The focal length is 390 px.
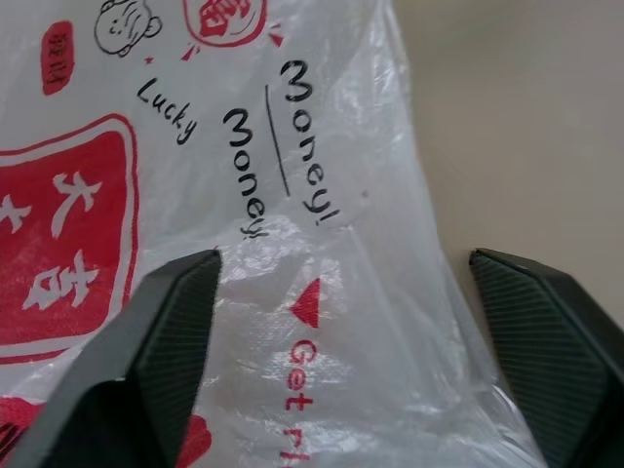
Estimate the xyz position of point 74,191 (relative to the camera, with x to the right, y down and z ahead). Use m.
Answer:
(-0.086, -0.016, 0.138)

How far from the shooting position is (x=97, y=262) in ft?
0.41

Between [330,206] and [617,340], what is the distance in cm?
6.9

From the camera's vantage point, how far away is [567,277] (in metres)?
0.07

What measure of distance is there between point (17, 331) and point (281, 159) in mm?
108

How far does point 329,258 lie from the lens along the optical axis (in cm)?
10.5

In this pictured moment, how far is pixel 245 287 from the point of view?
10.7 centimetres

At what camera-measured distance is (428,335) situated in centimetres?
9.4

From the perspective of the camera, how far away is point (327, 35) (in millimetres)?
125

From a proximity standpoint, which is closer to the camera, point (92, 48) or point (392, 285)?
point (392, 285)

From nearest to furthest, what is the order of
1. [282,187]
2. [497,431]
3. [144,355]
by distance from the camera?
[144,355]
[497,431]
[282,187]

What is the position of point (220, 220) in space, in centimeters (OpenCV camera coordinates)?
(-2.8, -0.4, 11.8)

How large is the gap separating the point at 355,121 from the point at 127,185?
0.08 m

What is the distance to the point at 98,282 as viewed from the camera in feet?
0.40

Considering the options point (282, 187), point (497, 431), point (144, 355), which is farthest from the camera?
point (282, 187)

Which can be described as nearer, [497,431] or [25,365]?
[497,431]

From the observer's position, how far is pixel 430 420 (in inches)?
3.54

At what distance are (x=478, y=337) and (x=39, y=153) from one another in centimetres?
16.3

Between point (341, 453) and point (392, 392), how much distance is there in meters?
0.02

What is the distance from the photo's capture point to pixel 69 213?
0.448 feet

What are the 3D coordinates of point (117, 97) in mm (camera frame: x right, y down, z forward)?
(-72, -51, 141)

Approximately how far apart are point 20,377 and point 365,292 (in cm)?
11.4
